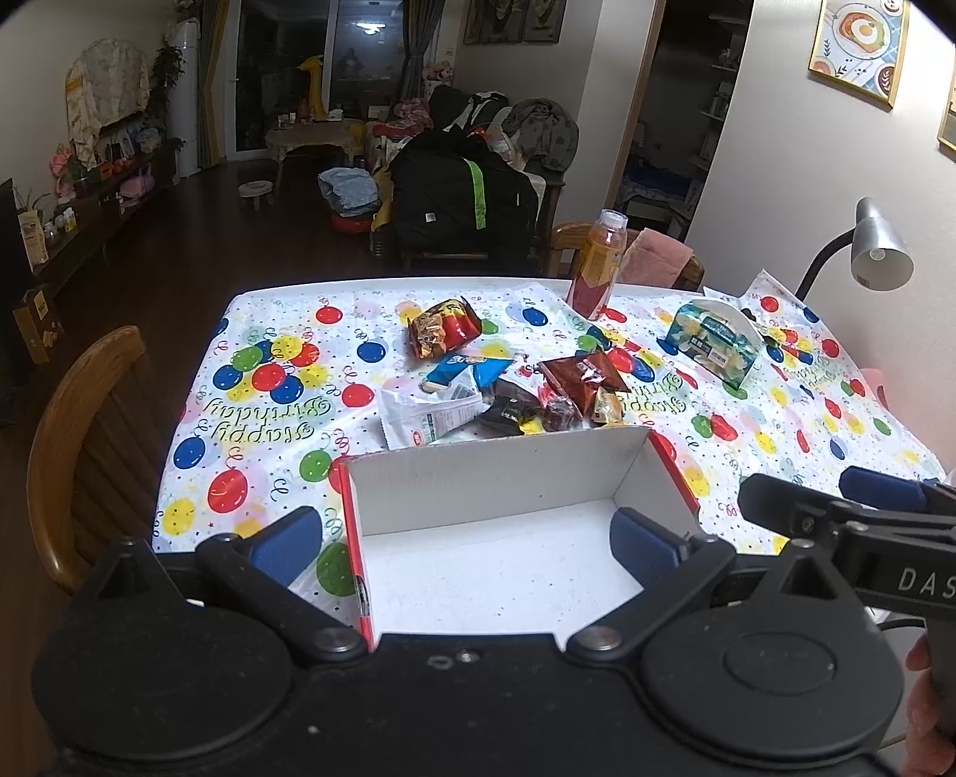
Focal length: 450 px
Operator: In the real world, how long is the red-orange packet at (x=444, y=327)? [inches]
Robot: 3.7 in
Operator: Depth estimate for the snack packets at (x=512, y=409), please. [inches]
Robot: 19.5 in
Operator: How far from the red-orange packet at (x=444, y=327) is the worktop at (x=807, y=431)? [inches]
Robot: 24.7 in
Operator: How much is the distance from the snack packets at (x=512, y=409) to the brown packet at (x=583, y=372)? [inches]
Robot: 4.4 in
